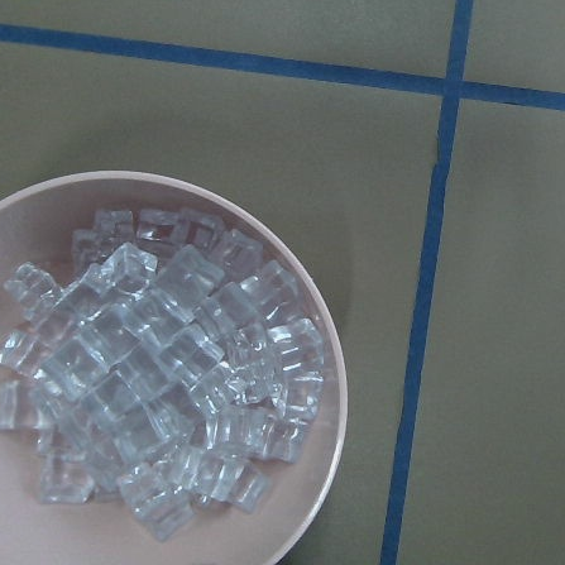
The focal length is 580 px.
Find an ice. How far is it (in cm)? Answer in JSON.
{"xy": [67, 483], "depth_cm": 31.4}
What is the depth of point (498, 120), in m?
0.347
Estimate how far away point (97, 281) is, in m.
0.299
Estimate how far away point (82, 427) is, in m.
0.306
